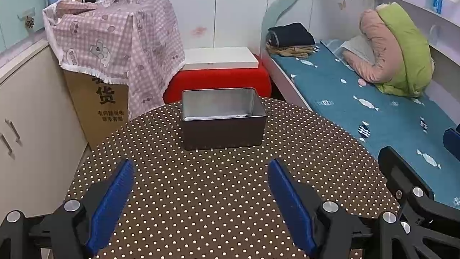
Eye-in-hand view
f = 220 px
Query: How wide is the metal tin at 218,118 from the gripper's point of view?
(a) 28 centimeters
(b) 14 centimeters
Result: (b) 14 centimeters
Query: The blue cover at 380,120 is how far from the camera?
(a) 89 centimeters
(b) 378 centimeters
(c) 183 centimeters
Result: (a) 89 centimeters
